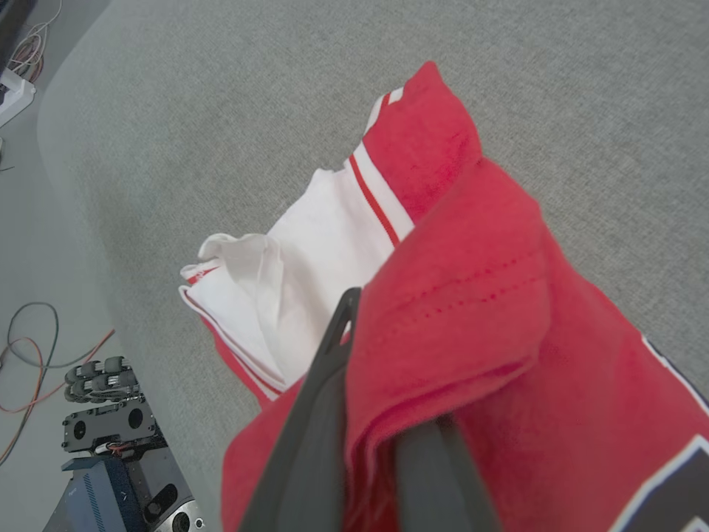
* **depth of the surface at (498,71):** 7.2 inches
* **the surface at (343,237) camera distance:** 6.6 inches
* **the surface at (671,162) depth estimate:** 5.8 inches
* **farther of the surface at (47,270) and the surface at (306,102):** the surface at (47,270)
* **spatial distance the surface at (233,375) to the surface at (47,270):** 44.7 inches
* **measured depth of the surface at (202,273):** 7.3 inches
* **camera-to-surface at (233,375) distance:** 8.2 inches
